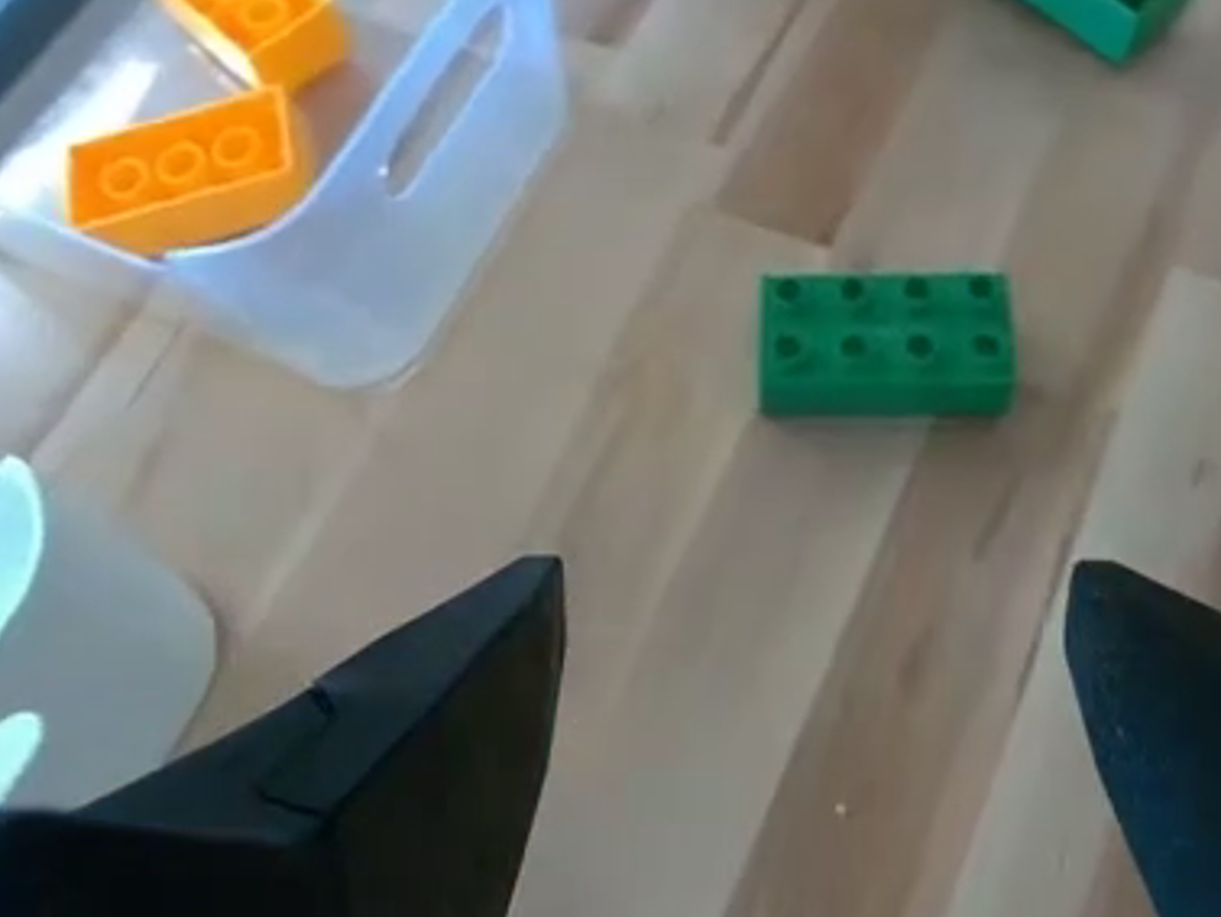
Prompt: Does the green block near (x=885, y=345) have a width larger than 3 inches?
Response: No

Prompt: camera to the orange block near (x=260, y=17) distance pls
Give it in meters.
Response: ~0.325 meters

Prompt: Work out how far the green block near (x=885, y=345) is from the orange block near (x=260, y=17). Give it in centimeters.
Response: ~22.4 centimeters

